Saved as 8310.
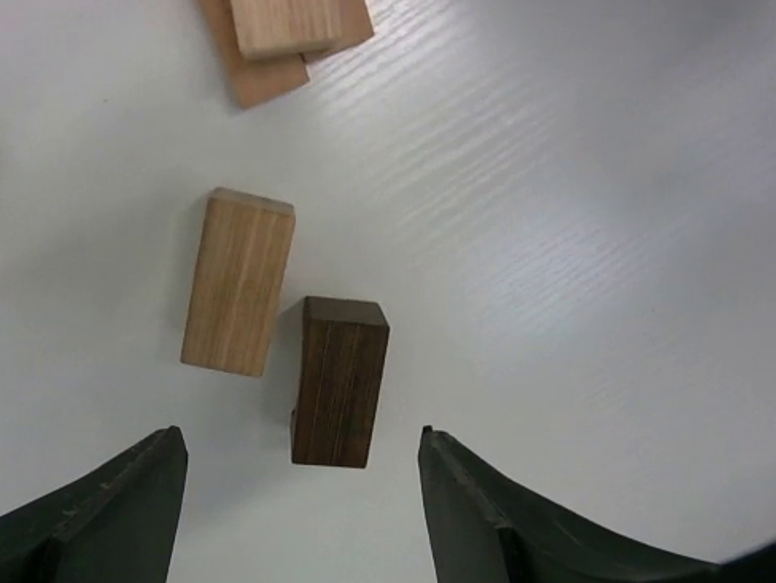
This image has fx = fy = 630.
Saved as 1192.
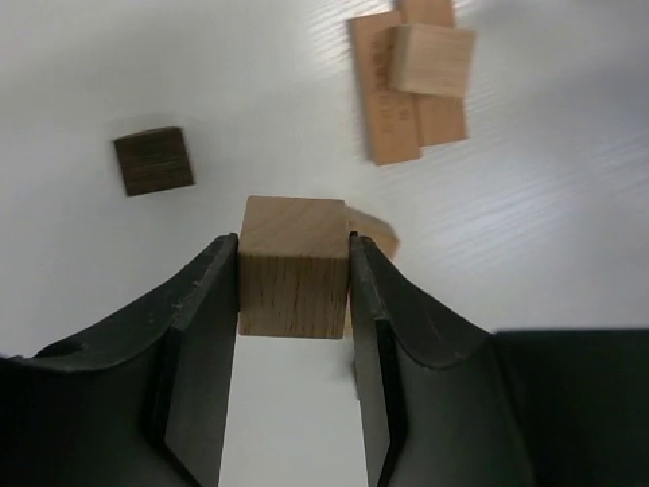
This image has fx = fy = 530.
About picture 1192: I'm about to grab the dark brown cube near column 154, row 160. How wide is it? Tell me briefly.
0.03 metres

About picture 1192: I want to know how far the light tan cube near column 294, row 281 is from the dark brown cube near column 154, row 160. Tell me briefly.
roughly 0.15 metres

